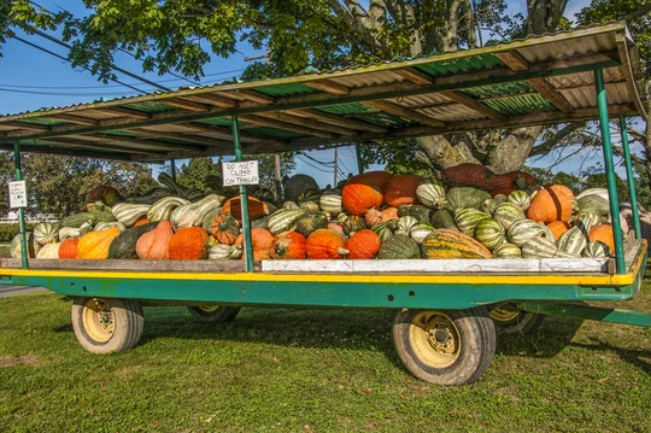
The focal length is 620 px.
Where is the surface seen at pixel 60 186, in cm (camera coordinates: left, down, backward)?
(1154, -131, -2668)

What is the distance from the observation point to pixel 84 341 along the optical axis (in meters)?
7.16

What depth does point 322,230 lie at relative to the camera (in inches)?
238

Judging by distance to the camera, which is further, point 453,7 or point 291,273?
point 453,7

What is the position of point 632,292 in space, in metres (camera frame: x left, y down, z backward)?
(-2.18, 0.54, -4.42)

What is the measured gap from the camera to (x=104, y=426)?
4.71 meters

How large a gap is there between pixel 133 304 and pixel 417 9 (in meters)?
9.72

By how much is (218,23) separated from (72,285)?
23.8 ft

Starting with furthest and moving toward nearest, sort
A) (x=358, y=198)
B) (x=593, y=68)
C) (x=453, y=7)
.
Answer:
(x=453, y=7) > (x=358, y=198) > (x=593, y=68)

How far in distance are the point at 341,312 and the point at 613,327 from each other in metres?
3.54

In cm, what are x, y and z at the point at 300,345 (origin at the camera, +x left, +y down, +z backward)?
(28, 146, -701)

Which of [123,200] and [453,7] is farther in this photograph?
[453,7]

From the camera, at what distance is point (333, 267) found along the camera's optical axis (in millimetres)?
5348

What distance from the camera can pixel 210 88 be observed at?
5331mm

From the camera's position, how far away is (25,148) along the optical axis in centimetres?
826

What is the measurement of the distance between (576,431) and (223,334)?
4666 millimetres

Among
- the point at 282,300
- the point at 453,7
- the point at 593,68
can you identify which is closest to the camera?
the point at 593,68

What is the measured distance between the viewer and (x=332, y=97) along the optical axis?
5691mm

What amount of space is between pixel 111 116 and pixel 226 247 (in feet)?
6.23

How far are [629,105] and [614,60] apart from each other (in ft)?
7.51

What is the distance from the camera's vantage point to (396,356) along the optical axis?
6.25 m

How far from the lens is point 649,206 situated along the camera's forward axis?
120ft
